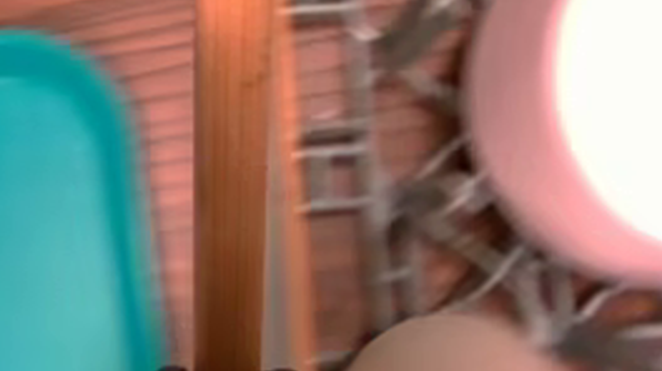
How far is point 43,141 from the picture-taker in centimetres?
29.8

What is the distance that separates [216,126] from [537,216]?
7.51 inches

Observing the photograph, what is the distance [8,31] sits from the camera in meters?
0.287

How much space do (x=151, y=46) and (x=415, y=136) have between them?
0.106 metres

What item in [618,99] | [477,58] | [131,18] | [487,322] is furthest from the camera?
[131,18]

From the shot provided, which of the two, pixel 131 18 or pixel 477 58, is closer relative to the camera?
pixel 477 58

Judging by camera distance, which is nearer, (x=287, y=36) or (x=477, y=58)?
(x=477, y=58)

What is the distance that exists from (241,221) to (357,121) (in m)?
0.221

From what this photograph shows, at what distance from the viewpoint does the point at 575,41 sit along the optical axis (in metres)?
0.225

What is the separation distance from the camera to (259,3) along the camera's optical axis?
75mm

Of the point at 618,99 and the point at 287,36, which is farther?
the point at 287,36

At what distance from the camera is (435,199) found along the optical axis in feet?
0.985

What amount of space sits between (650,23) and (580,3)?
19 mm

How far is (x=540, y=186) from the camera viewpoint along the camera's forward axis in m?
0.247

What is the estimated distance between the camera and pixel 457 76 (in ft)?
1.006

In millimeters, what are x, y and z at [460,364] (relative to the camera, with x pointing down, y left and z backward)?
(48, -34, -230)

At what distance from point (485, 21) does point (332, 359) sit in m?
0.131

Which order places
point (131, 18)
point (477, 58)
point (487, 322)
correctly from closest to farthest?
point (477, 58) → point (487, 322) → point (131, 18)

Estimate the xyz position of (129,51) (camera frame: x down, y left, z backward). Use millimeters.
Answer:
(-52, 78, -306)

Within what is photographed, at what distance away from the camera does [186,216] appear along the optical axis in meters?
0.303

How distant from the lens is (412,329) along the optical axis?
27.3cm

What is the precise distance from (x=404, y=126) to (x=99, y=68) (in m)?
0.118

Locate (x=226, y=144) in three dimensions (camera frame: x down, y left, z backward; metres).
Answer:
(-0.004, 0.010, -0.078)
